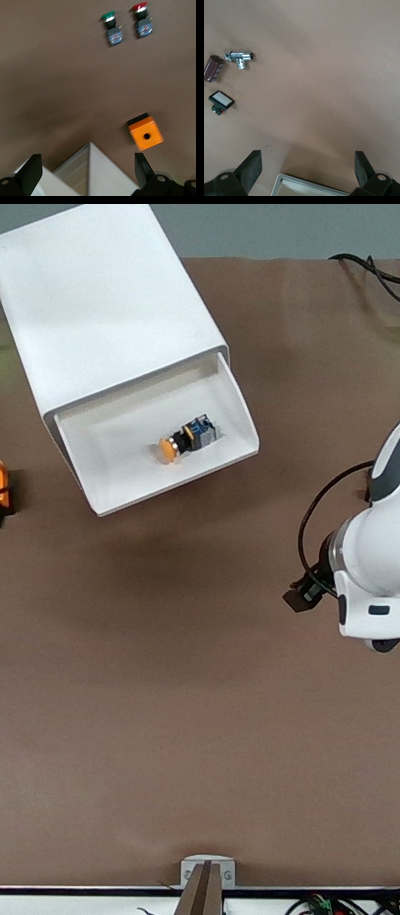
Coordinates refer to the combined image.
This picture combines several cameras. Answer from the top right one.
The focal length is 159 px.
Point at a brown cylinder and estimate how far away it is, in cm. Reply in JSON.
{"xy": [213, 68], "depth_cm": 36.0}
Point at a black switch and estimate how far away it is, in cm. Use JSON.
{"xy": [222, 101], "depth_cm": 39.2}
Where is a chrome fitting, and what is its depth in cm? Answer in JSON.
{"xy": [239, 56], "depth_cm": 34.6}
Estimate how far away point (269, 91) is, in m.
0.395
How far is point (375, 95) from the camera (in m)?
0.373
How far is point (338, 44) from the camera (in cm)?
33.3
